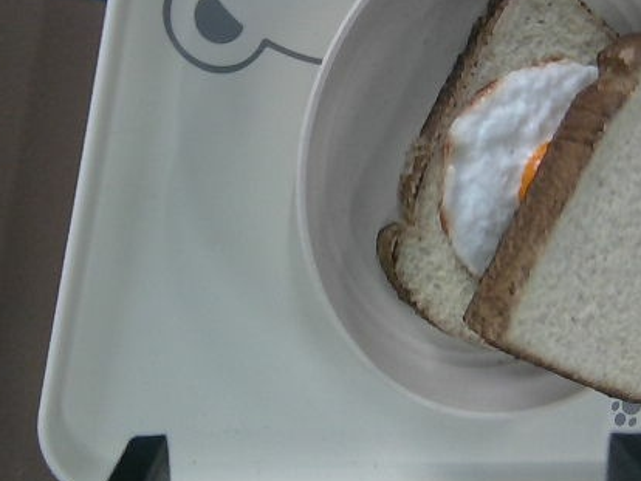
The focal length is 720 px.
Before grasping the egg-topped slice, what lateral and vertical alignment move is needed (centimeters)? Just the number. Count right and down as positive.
[5.1, -5.6]
